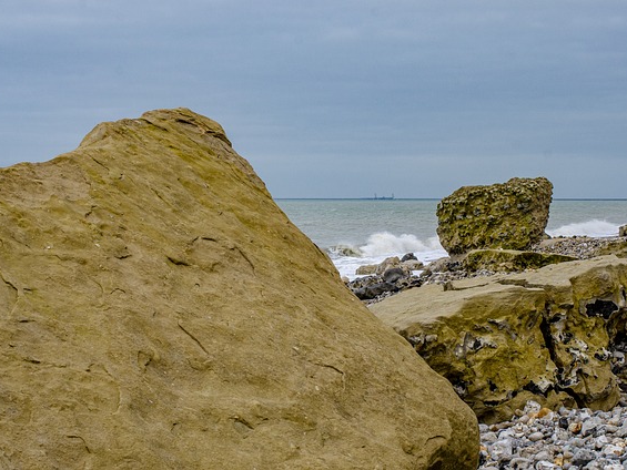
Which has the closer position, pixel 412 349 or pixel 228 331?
pixel 228 331

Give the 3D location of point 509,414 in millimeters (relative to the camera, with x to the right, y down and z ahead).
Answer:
(1693, 1545, 6053)

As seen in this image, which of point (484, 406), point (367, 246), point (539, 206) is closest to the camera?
point (484, 406)

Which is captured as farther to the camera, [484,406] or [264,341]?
[484,406]

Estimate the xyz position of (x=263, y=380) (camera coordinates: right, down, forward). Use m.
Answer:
(-0.28, 0.82, 3.97)

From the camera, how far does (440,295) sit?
7.38m

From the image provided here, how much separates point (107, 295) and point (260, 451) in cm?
120

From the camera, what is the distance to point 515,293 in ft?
21.0

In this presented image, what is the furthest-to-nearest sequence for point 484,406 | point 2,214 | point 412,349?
1. point 484,406
2. point 412,349
3. point 2,214

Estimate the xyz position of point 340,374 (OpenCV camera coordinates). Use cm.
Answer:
(16, 83, 421)

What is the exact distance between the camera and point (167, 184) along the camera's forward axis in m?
4.89

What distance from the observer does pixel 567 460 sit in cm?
504

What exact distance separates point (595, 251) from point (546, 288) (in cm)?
1203

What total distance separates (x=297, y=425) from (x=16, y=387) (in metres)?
1.44

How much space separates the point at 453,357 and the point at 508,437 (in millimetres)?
837

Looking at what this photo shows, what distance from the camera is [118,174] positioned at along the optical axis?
4.72 metres

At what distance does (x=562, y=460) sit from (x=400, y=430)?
1.67m

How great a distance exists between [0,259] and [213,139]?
2.24 meters

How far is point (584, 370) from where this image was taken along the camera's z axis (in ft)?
20.6

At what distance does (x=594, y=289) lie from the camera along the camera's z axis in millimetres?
6843

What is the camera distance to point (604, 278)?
22.5 ft

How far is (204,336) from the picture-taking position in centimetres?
402

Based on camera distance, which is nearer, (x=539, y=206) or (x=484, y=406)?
(x=484, y=406)
